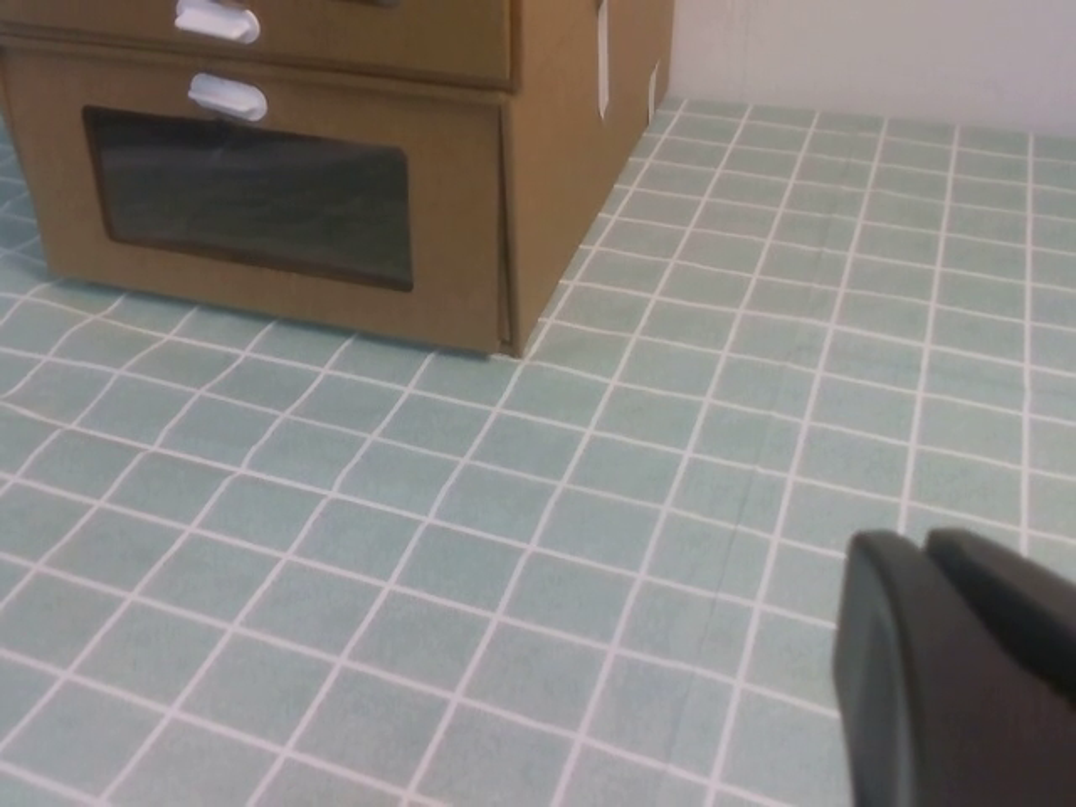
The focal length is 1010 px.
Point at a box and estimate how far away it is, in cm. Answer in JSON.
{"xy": [421, 210], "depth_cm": 48.7}
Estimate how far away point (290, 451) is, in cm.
47.8
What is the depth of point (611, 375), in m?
0.519
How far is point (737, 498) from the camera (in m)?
0.451
